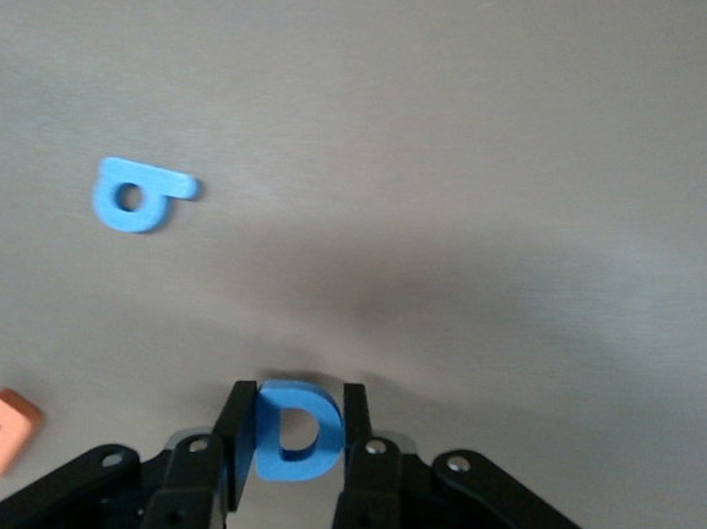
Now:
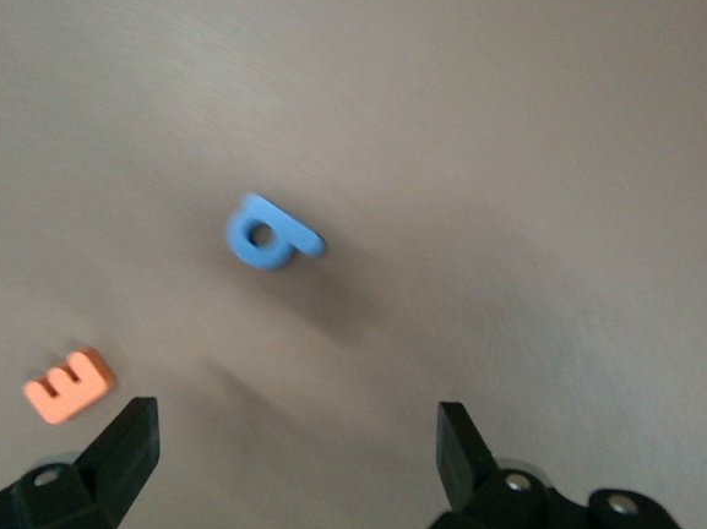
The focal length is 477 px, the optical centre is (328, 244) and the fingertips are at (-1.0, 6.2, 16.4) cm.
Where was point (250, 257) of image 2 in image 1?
[126, 224]
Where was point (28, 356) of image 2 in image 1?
out of view
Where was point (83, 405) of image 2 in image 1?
[11, 454]
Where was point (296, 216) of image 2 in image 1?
[162, 165]
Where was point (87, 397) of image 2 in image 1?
[12, 443]
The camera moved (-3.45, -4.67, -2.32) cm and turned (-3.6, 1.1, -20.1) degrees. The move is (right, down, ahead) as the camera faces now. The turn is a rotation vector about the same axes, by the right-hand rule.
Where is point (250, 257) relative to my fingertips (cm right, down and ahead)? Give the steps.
In image 1: (126, 224)
Lens distortion: small
With the camera's turn undone = (126, 224) rotated by (3.6, -1.1, 20.1) degrees = (138, 123)
Parallax in y = 123 - 257 = -134 px
Pixels from centre = 123 - 244 = -121 px
Depth = (focal length * move down - pixels from centre * move ahead) / parallax = (477 * (-4.67) - (-121) * (-2.32)) / (-134) = (-2227.59 - 280.72) / (-134) = -2508.31 / (-134) = 18.7 cm
Right of the camera = (x - centre x) * depth / focal length = (250 - 328) * 18.7 / 477 = -3.1 cm
Down from the camera = (y - centre y) * depth / focal length = (257 - 244) * 18.7 / 477 = 0.5 cm
From the fingertips = (right, down, depth) - fingertips = (-3.1, 0.5, 18.7) - (-1.0, 6.2, 16.4) = (-2.1, -5.7, 2.3) cm
Between the fingers? no
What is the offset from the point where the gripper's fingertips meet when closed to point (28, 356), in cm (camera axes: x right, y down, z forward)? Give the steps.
In image 1: out of view, so can't triangulate
Depth by eye ~ 20.1 cm
Right of the camera ~ -12.8 cm
Down from the camera ~ 4.8 cm
From the fingertips = (right, down, depth) - fingertips = (-12.8, 4.8, 20.1) - (-1.0, 6.2, 16.4) = (-11.8, -1.4, 3.7) cm
Between the fingers? no
